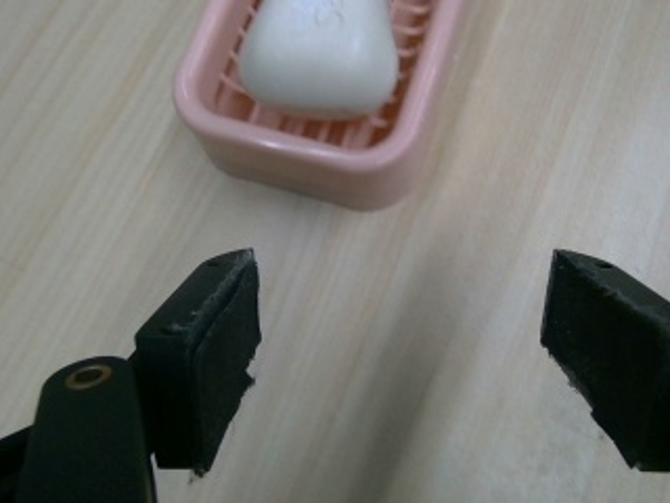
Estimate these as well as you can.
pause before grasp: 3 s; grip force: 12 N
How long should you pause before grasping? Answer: 3 seconds
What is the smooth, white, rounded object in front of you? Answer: It looks like a bar of soap.
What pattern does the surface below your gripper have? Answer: A light wood grain
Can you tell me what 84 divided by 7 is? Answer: 12
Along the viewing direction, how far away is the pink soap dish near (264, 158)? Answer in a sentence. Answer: The distance from the camera to the pink soap dish near (264, 158) comes out to 0.152m.
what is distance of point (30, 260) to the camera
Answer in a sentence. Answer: Measured from the camera, point (30, 260) is 0.179m away.
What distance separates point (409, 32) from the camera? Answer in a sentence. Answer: Point (409, 32) has a depth from the camera of 0.165m.
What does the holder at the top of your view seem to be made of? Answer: It seems to be made of plastic.
